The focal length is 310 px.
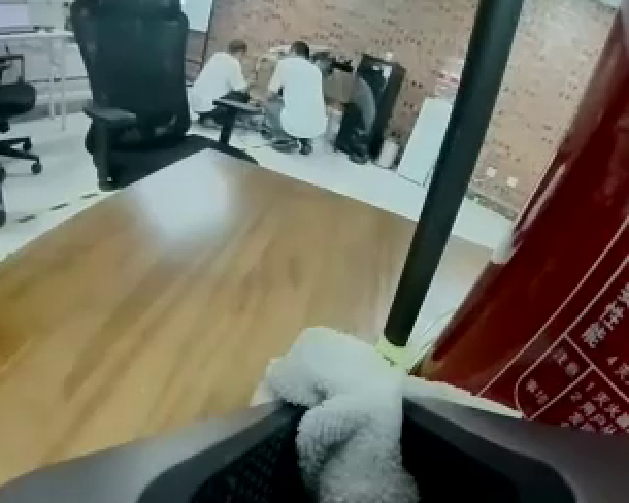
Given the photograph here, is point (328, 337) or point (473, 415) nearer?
point (473, 415)

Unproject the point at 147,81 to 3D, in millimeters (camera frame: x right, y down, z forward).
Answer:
(-675, -662, 1075)

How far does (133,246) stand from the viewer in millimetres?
264

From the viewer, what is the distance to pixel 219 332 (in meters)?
0.220

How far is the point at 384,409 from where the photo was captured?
3.22 inches

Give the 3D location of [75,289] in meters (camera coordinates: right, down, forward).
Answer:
(-0.183, 0.030, 0.210)

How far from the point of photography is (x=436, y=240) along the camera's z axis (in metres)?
0.110

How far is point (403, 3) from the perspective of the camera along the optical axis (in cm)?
262.7

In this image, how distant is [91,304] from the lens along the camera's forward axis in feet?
0.676

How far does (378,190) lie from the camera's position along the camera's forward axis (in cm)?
262.7

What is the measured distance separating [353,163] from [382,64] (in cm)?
104.7

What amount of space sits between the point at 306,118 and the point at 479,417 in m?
2.790

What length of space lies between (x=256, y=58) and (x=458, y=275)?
3.875 metres

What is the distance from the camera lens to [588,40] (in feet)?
6.493

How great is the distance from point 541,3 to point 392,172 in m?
2.360

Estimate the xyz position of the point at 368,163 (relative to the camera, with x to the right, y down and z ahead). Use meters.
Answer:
(0.560, -0.932, 3.185)

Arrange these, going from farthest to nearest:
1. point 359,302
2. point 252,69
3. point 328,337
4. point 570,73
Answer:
point 252,69
point 570,73
point 359,302
point 328,337

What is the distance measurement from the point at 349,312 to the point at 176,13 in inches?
55.83

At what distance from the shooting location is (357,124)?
308.5 centimetres

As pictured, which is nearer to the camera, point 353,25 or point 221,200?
point 221,200

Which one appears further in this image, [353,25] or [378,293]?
[353,25]

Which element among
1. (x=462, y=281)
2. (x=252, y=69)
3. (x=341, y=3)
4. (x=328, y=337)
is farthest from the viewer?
(x=252, y=69)

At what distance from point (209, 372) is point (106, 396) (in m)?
0.064
